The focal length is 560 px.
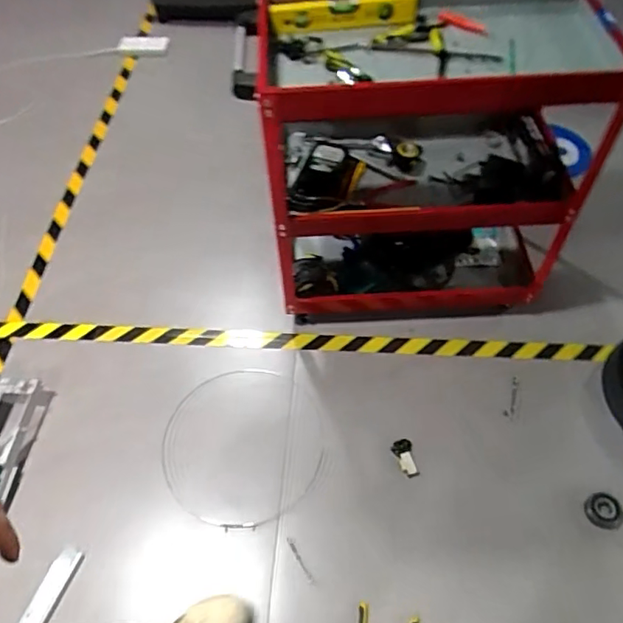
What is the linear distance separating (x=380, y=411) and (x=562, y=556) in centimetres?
47.8

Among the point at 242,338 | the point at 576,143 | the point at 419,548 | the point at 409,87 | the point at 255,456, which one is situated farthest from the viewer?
the point at 576,143

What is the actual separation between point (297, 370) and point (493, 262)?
23.58 inches

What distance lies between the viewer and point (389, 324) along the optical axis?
1465 millimetres

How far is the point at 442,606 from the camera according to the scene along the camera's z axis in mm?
1101

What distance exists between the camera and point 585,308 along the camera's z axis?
142.7 cm

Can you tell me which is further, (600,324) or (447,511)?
(600,324)

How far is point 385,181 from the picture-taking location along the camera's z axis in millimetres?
1282

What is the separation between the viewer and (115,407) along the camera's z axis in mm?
1410

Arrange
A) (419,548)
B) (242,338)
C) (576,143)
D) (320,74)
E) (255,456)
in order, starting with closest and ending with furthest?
(320,74) → (419,548) → (255,456) → (242,338) → (576,143)

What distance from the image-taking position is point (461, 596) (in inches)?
43.78

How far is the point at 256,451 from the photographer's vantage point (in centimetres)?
130.9

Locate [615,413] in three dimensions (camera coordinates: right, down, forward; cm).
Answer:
(71.0, 23.7, 127.3)

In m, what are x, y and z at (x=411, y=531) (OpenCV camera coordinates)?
(0.212, 0.468, 1.177)

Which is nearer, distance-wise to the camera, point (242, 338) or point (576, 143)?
point (242, 338)

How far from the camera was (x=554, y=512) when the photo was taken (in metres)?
1.177

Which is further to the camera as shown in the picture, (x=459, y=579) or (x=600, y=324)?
(x=600, y=324)

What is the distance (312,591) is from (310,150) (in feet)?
3.161

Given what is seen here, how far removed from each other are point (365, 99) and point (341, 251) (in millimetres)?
615

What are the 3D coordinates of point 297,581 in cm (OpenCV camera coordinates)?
(-2.9, 55.9, 115.2)

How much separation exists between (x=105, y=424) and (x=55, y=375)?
0.637 feet

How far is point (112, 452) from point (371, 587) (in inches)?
27.89

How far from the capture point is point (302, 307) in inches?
55.43
